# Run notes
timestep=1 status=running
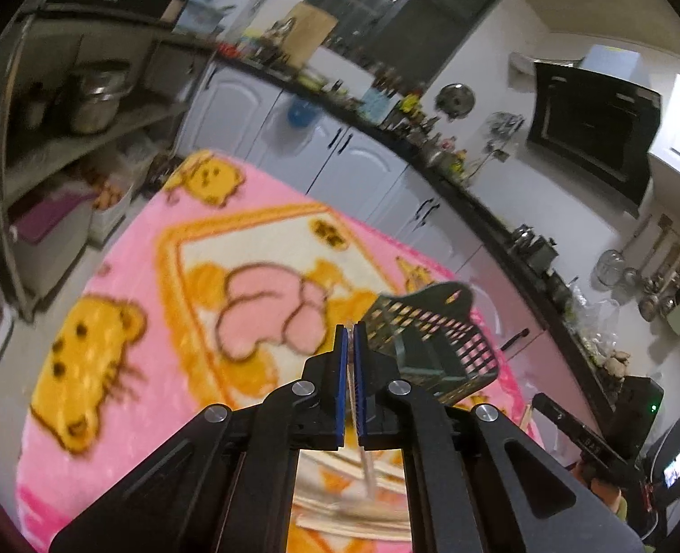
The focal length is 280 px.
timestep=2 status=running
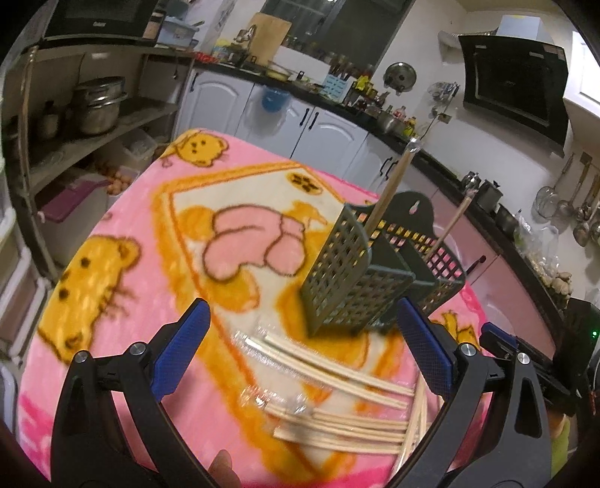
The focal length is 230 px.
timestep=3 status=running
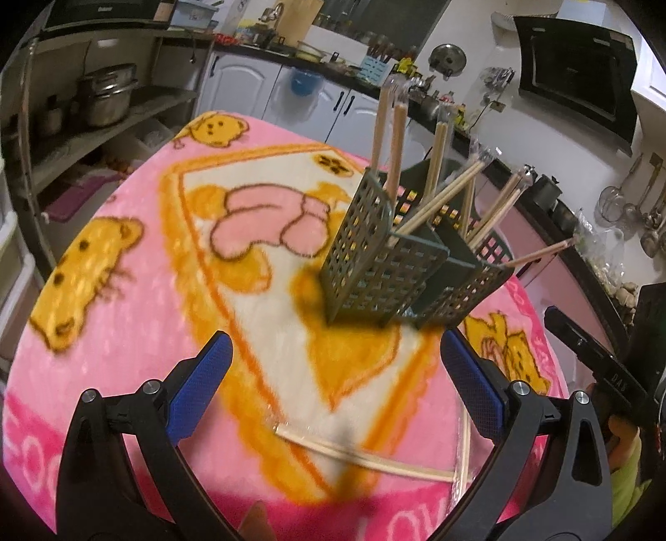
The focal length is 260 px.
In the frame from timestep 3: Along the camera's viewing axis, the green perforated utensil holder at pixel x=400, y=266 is 20 centimetres out.
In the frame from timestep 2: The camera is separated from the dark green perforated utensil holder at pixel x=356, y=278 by 18 centimetres.
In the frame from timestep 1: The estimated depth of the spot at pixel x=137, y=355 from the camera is 19 centimetres.
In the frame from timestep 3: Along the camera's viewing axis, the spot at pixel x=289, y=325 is 21 centimetres out.
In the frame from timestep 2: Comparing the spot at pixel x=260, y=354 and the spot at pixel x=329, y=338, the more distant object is the spot at pixel x=329, y=338.
